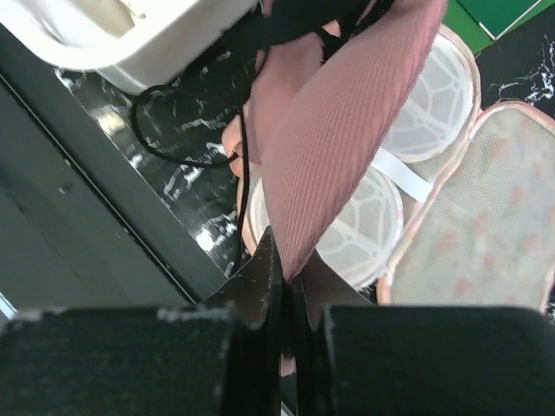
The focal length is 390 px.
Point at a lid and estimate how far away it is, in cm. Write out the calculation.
Position in the image: (429, 123)
Opposite edges: (409, 161), (463, 55)
Size in the image = √((463 − 409)² + (161 − 55)²) = 119 px
True size ≈ 13.1 cm
Distance from the camera = focal length × true size / size in the image = 390 × 13.1 / 119 = 42.9 cm
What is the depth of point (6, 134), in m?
0.365
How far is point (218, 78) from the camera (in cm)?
40.3
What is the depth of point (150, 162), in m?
0.387
